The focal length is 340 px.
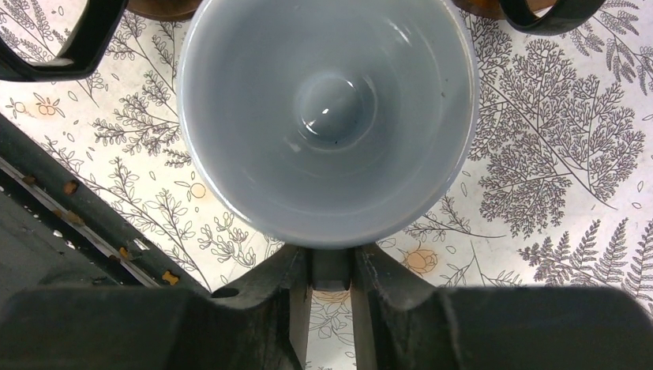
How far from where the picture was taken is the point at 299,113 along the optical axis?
126mm

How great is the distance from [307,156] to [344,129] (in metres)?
0.019

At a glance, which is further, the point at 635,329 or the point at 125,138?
the point at 125,138

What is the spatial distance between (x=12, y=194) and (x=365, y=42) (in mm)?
228

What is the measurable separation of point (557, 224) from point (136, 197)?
0.857 ft

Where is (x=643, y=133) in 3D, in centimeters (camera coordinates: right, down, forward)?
(19.2, -3.1, 20.1)

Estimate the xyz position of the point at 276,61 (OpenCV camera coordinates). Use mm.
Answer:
(-16, -40, 111)

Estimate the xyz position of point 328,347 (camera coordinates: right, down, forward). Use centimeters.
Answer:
(0.2, 10.8, 22.6)

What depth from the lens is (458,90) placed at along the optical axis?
96 mm

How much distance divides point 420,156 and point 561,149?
5.98 inches

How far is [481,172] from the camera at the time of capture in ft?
0.672

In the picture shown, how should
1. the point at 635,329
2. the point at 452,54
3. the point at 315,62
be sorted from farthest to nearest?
the point at 315,62
the point at 452,54
the point at 635,329

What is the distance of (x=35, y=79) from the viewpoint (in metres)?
0.106

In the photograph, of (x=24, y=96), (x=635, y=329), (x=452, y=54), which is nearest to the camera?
(x=635, y=329)

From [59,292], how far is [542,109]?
0.232 metres

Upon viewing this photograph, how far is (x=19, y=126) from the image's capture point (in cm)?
19.6

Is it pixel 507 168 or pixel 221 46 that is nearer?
pixel 221 46

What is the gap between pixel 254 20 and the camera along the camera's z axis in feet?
0.324

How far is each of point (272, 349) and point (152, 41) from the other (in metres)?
0.184

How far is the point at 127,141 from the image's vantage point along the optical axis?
19.9cm

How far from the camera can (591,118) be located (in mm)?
199

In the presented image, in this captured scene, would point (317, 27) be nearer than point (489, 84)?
Yes

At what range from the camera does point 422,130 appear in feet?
0.340
